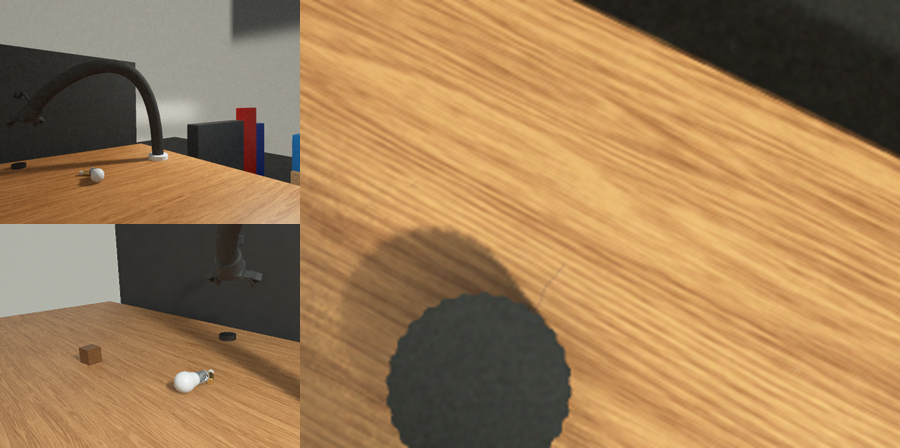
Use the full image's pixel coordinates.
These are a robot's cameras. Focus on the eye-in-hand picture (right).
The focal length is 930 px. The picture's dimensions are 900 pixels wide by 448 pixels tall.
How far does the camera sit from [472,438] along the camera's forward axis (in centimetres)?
25.1

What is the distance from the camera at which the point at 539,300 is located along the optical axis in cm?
27.2

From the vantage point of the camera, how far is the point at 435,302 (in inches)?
10.65

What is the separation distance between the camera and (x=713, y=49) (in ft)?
1.572
